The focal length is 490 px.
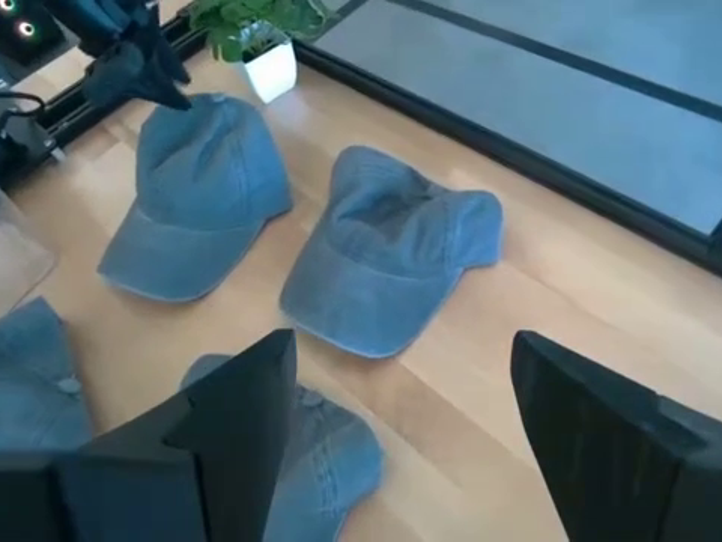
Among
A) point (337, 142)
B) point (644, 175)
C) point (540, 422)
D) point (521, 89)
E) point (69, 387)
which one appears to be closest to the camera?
point (540, 422)

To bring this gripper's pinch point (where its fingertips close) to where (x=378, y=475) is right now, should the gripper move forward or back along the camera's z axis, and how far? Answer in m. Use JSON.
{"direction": "forward", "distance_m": 0.247}

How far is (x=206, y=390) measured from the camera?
0.070 metres

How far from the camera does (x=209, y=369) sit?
0.410 meters

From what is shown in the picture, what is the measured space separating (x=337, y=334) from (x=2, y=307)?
0.368 metres

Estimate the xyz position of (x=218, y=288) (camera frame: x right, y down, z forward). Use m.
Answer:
(-0.143, 0.017, 0.497)

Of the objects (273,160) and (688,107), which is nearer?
(273,160)

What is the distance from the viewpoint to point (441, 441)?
0.387 metres

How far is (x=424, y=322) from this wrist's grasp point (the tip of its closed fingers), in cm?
33.1

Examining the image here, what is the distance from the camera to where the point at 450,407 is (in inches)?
15.71

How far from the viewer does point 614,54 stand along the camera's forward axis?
1.758 metres

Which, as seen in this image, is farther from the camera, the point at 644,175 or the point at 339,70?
the point at 644,175

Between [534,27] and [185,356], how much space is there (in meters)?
1.988

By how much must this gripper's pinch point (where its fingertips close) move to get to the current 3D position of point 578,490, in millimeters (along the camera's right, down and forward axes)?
(23, 17, -30)

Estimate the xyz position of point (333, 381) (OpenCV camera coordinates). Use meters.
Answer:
(-0.024, 0.096, 0.426)

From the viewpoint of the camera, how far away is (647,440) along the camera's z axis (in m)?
0.063

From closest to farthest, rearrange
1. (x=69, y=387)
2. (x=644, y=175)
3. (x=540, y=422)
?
(x=540, y=422) → (x=69, y=387) → (x=644, y=175)

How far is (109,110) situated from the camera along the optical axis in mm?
673

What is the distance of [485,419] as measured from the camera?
390 millimetres

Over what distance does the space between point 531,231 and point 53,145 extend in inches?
23.32

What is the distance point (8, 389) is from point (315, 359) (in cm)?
24.0

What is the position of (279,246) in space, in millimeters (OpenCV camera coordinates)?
(-85, -26, 512)

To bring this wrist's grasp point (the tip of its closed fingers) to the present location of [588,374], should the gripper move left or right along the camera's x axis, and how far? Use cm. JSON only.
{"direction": "right", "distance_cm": 2.5}

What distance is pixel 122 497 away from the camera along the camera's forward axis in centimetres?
3.7

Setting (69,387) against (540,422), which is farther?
(69,387)

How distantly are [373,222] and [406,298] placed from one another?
0.078 meters

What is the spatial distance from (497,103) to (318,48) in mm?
1257
